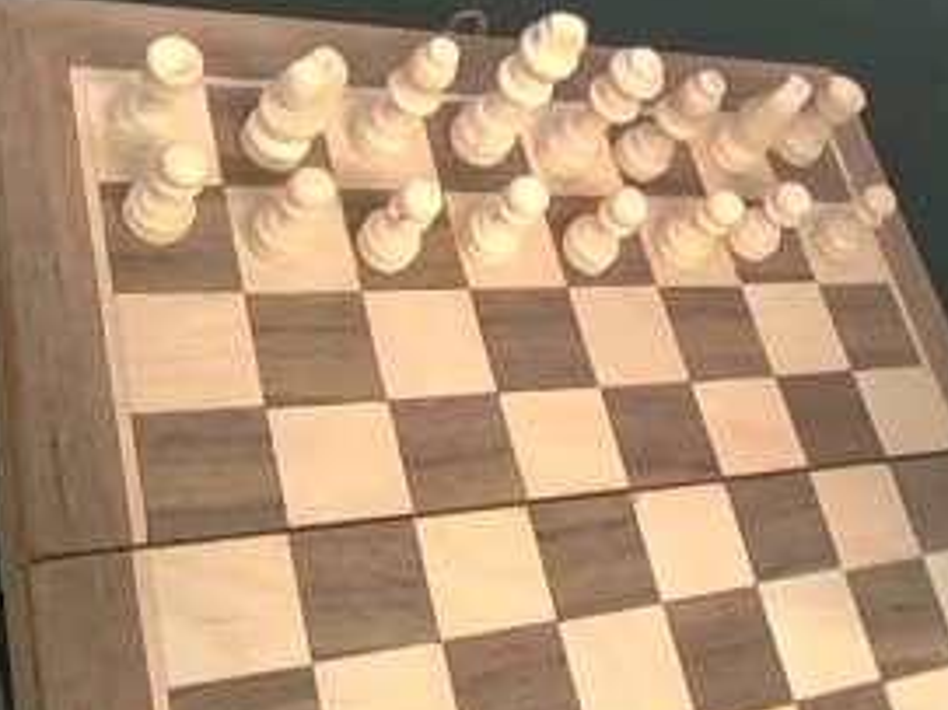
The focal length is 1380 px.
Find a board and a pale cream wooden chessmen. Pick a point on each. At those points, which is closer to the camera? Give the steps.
Board: pixel (613, 617), depth ≈ 32.6 cm
Pale cream wooden chessmen: pixel (837, 99), depth ≈ 42.5 cm
Comparison: 32.6 < 42.5
Closer: board
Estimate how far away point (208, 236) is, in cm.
32.7
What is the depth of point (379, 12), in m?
0.43
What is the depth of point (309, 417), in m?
0.31
